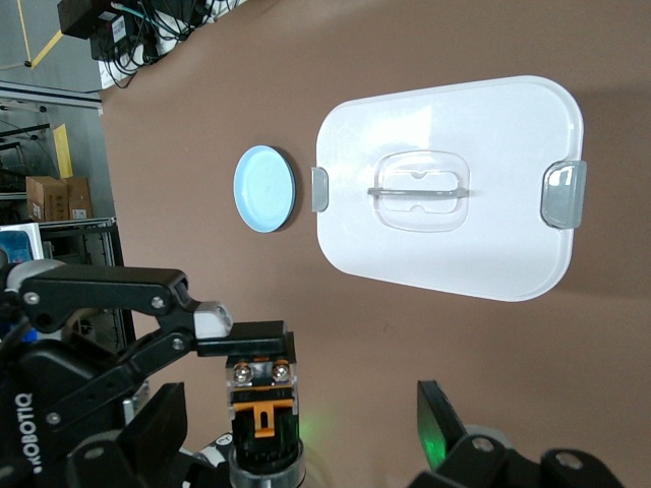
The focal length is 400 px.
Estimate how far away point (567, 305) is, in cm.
53.3
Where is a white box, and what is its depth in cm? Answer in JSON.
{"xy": [449, 193], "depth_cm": 45.6}
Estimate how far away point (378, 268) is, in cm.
53.3
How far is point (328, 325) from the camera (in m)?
0.81
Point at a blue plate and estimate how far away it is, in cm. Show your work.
Location: (264, 188)
Edge pixels: (264, 145), (264, 232)
Span in the image = 232 - 145 = 87 px
True span: about 18.2 cm
Depth = focal length * true span / span in the image = 400 * 18.2 / 87 = 83.7 cm
